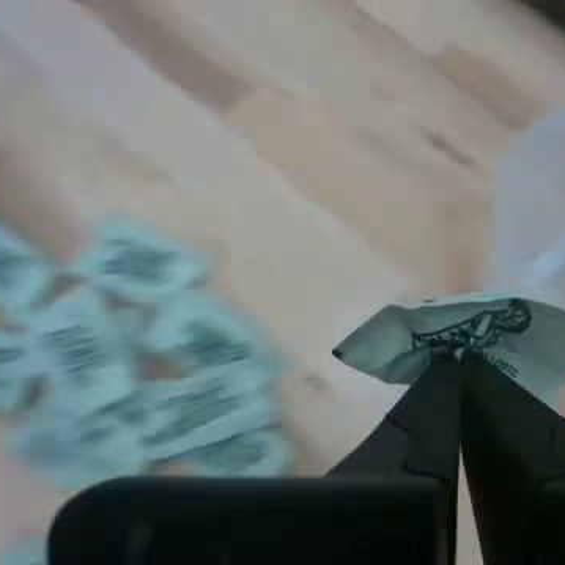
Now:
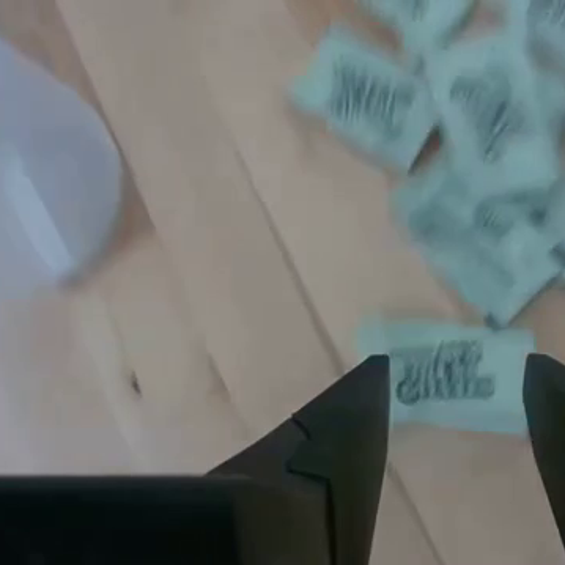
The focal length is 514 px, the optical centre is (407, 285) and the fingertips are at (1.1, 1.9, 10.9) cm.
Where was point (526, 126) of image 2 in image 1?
[107, 356]
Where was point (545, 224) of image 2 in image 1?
[136, 420]
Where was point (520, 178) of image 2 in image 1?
[109, 394]
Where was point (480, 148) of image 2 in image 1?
[74, 380]
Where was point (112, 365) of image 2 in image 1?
out of view
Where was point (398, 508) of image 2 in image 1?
out of view
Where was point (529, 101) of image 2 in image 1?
[106, 337]
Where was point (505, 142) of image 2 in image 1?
[94, 370]
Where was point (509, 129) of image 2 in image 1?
[94, 361]
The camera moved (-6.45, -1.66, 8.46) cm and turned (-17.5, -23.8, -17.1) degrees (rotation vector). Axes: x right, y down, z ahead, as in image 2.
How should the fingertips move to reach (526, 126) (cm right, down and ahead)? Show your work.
Match in image 1: (107, 356)
Lens distortion: small
Without the rotation = (107, 356) rotated by (17.5, 23.8, 17.1) degrees = (359, 147)
Parallax in x = 359 - 526 = -167 px
Pixels from centre = 359 - 407 = -48 px
Depth = (focal length * move right - pixels from centre * move ahead) / parallax = (514 * (-6.45) - (-48) * 8.46) / (-167) = (-3315.3 - (-406.08)) / (-167) = -2909.22 / (-167) = 17.4 cm
Right of the camera = (x - centre x) * depth / focal length = (526 - 407) * 17.4 / 514 = 4.0 cm
Down from the camera = (y - centre y) * depth / focal length = (126 - 285) * 17.4 / 514 = -5.4 cm
From the fingertips = (right, down, depth) - fingertips = (4.0, -5.4, 17.4) - (1.1, 1.9, 10.9) = (2.9, -7.3, 6.5) cm
Between the fingers? no
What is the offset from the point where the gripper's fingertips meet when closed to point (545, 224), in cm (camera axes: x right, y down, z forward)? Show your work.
Match in image 1: (136, 420)
Lens distortion: small
Without the rotation = (136, 420) rotated by (17.5, 23.8, 17.1) degrees = (370, 209)
Parallax in x = 370 - 545 = -175 px
Pixels from centre = 370 - 407 = -37 px
Depth = (focal length * move right - pixels from centre * move ahead) / parallax = (514 * (-6.45) - (-37) * 8.46) / (-175) = (-3315.3 - (-313.02)) / (-175) = -3002.28 / (-175) = 17.2 cm
Right of the camera = (x - centre x) * depth / focal length = (545 - 407) * 17.2 / 514 = 4.6 cm
Down from the camera = (y - centre y) * depth / focal length = (224 - 285) * 17.2 / 514 = -2.0 cm
From the fingertips = (right, down, depth) - fingertips = (4.6, -2.0, 17.2) - (1.1, 1.9, 10.9) = (3.5, -3.9, 6.3) cm
Between the fingers? no
